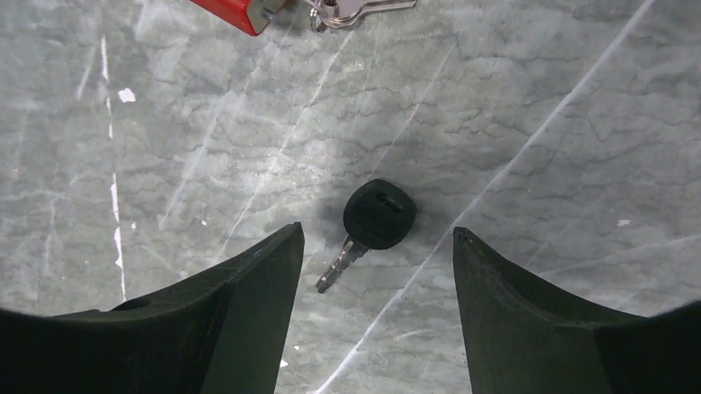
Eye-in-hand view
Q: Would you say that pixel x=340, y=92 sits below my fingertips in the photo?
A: no
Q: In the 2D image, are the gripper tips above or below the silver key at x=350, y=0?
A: below
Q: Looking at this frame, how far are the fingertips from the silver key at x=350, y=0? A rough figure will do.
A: 8 cm
